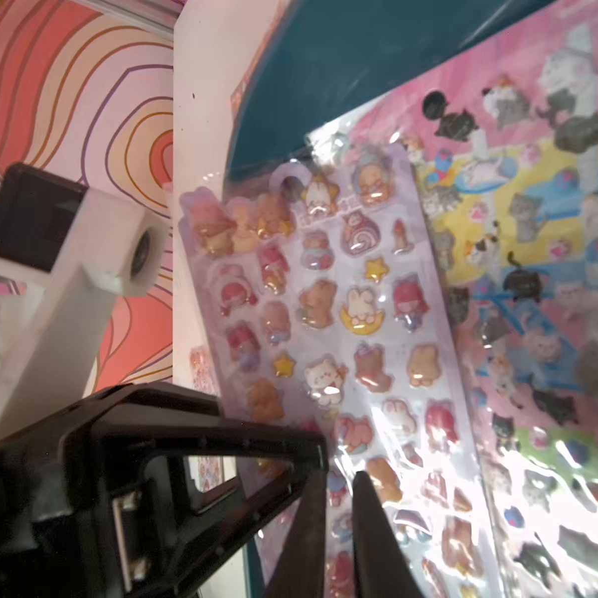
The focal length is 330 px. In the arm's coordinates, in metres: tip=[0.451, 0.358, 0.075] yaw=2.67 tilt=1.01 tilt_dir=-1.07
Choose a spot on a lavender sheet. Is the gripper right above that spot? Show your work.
Lavender sheet: pixel (340, 320)
Going straight down, the gripper lands at: (450, 446)
Gap right in the image ≈ -0.026 m
Gap up in the image ≈ 0.044 m
Image right, in the arm's axes = (cos(yaw), sin(yaw)) = (cos(2.67), sin(2.67)) = (-0.891, 0.454)
Image up, in the arm's axes = (-sin(yaw), cos(yaw)) = (-0.454, -0.891)
Move = gap right × image right + gap up × image up = -0.026 × (-0.891, 0.454) + 0.044 × (-0.454, -0.891) = (0.003, -0.051) m
Goal = tip + move = (0.451, 0.358) + (0.003, -0.051) = (0.454, 0.307) m
Distance to move = √(0.003² + (-0.051)²) = 0.051 m
Lined up (within 0.02 m)? 0.051 ≥ 0.02, so no
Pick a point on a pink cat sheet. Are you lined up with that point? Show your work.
Pink cat sheet: pixel (548, 258)
Going straight down, the gripper lands at: (450, 446)
Gap right in the image ≈ 0.038 m
Gap up in the image ≈ 0.062 m
Image right, in the arm's axes = (cos(yaw), sin(yaw)) = (cos(2.67), sin(2.67)) = (-0.891, 0.454)
Image up, in the arm's axes = (-sin(yaw), cos(yaw)) = (-0.454, -0.891)
Move = gap right × image right + gap up × image up = 0.038 × (-0.891, 0.454) + 0.062 × (-0.454, -0.891) = (-0.062, -0.038) m
Goal = tip + move = (0.451, 0.358) + (-0.062, -0.038) = (0.389, 0.320) m
Distance to move = √((-0.062)² + (-0.038)²) = 0.073 m
Lined up (within 0.02 m)? 0.073 ≥ 0.02, so no
